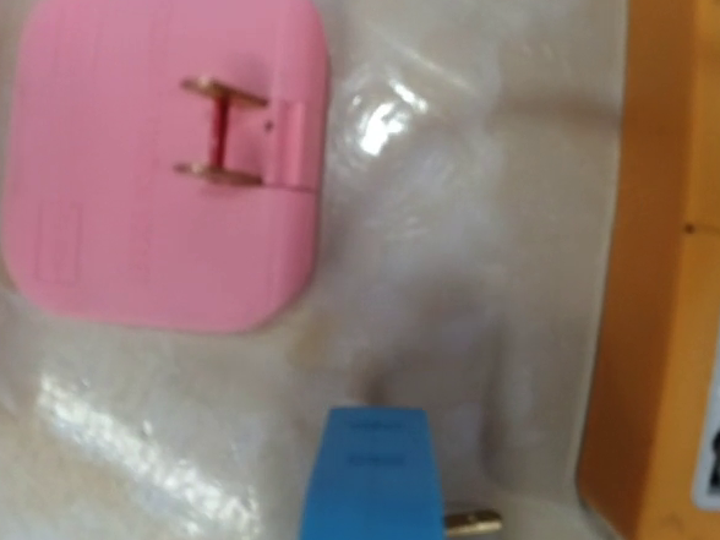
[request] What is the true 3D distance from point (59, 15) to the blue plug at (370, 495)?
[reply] 10 centimeters.
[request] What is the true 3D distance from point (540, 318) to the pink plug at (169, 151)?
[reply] 7 centimeters.
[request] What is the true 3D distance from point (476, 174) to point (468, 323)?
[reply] 3 centimeters.
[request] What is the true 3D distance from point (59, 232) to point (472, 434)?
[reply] 9 centimeters.
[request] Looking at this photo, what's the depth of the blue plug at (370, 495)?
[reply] 8 centimeters.
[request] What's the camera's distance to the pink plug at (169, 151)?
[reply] 10 centimeters.
